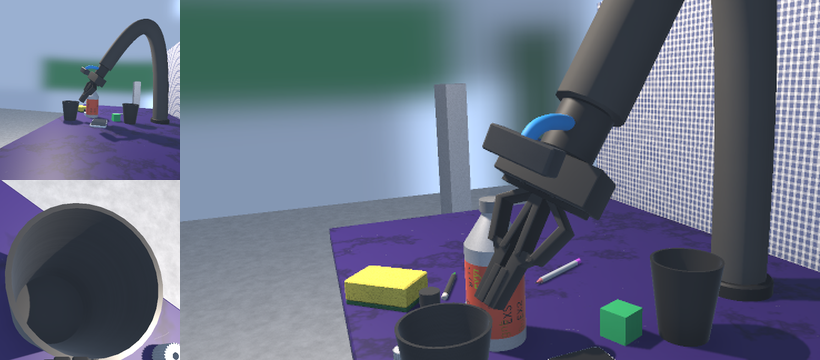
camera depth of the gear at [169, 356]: 238 mm.
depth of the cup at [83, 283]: 231 mm.
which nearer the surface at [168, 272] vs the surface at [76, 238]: The surface at [76, 238].
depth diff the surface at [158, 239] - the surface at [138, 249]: 1157 mm.
